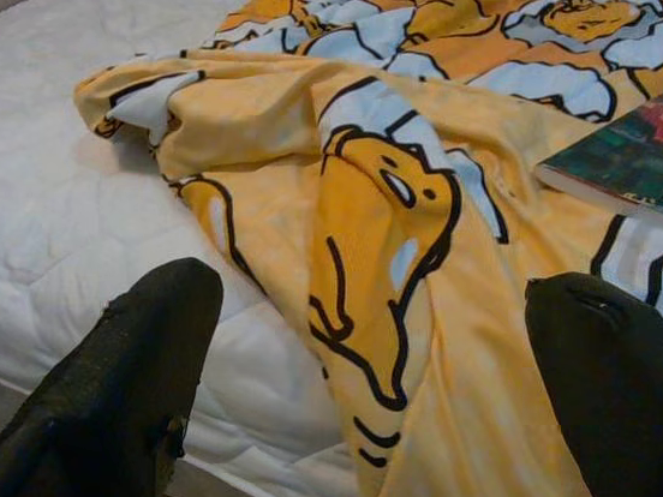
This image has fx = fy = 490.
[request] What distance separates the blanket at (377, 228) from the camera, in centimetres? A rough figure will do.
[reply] 30
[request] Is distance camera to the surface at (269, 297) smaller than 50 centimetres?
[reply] Yep
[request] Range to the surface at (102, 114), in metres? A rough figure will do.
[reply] 0.47
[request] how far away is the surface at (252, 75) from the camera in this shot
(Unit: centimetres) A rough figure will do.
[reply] 43
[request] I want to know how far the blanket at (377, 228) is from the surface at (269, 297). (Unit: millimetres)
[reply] 91
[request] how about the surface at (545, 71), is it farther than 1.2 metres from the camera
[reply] Nope
